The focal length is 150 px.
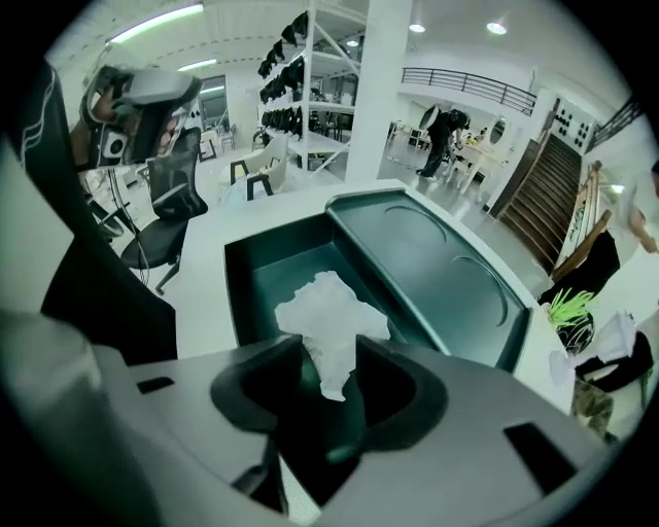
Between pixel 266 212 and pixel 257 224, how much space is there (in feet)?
0.132

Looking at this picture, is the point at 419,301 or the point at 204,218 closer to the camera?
the point at 419,301

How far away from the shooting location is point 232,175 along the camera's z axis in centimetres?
99.6

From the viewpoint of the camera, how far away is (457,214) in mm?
1480

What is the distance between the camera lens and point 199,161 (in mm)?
2876

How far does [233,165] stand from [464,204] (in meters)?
2.742

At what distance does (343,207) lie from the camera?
173 mm

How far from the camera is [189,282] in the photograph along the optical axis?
18.1 centimetres

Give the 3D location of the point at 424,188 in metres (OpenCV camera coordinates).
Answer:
(1.306, -0.991, 1.827)

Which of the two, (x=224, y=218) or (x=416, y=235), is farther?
(x=224, y=218)

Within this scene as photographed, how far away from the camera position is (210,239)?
23.6cm

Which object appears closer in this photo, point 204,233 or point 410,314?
point 410,314

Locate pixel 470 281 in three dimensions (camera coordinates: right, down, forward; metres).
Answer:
(0.135, 0.020, 0.118)

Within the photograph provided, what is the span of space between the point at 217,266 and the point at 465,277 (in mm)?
310

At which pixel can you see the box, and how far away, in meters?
(246, 269), 0.180 meters

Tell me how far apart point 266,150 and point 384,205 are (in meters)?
1.208

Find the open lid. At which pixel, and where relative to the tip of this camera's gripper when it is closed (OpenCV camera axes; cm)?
(444,277), offset (11.0, -3.8, 1.4)

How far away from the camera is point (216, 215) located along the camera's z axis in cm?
27.7

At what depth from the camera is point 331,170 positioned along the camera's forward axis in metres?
1.981
